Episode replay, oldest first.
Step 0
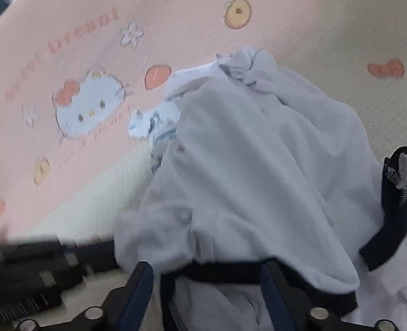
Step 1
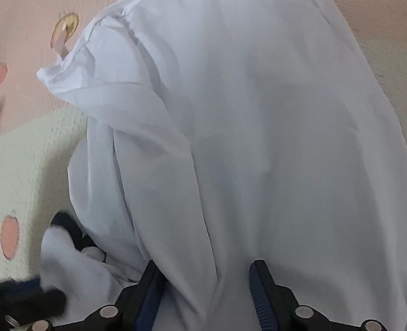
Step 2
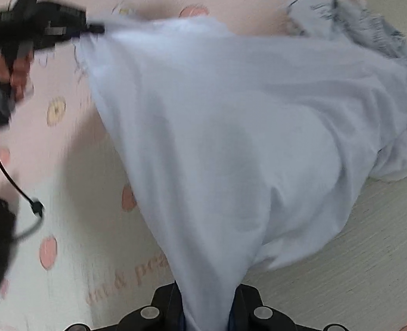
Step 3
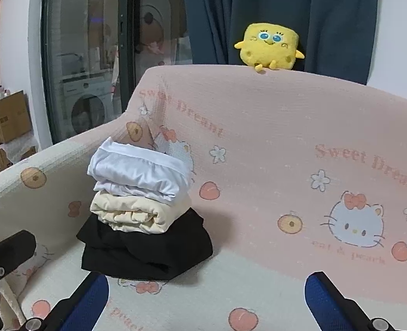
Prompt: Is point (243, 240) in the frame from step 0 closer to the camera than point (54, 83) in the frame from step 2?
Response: Yes.

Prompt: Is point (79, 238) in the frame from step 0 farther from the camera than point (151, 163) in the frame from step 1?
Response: Yes.

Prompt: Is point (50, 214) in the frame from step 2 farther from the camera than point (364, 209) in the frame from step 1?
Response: Yes.

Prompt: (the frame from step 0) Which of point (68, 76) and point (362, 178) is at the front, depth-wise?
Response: point (362, 178)

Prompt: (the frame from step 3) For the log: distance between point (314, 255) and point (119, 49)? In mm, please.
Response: 1142

